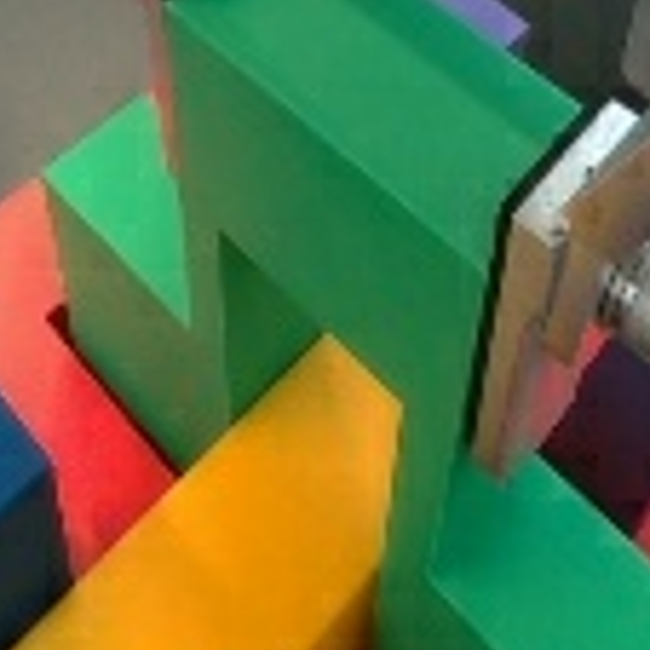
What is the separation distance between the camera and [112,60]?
363 mm

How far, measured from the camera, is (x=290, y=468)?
179 mm

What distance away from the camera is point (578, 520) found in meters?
0.156

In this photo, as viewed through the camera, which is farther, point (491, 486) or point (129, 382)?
point (129, 382)

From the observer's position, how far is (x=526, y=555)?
152 mm

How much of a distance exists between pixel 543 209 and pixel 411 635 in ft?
0.256

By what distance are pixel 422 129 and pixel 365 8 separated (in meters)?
0.022

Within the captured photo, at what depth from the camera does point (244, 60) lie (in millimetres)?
130

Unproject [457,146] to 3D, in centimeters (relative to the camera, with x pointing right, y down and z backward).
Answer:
(1.8, -1.7, -12.2)

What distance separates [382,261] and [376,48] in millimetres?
25

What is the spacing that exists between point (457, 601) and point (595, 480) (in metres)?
0.075

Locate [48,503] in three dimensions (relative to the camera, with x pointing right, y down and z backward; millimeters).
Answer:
(-46, 22, -148)

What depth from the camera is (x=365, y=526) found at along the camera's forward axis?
174 mm

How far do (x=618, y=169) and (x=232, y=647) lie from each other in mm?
95

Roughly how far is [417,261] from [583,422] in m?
0.103

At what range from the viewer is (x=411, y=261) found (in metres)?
0.119

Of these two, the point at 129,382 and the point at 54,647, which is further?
the point at 129,382

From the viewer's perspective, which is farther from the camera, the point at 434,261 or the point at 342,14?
the point at 342,14

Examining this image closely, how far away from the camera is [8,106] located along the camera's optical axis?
13.55 inches

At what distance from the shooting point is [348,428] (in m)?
0.185

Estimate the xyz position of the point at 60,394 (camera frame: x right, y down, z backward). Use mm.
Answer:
(-64, 13, -217)

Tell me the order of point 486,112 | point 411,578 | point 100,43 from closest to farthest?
point 486,112
point 411,578
point 100,43

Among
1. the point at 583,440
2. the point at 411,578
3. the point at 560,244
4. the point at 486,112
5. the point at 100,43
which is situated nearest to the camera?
the point at 560,244
